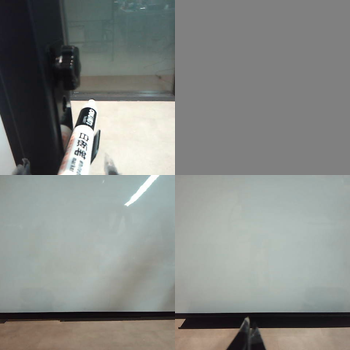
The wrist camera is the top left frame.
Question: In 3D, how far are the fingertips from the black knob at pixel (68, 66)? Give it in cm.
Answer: Roughly 5.2cm.

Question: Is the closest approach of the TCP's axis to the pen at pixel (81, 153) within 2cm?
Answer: Yes.

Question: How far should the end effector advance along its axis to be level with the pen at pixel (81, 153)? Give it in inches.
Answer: Roughly 0.2in.

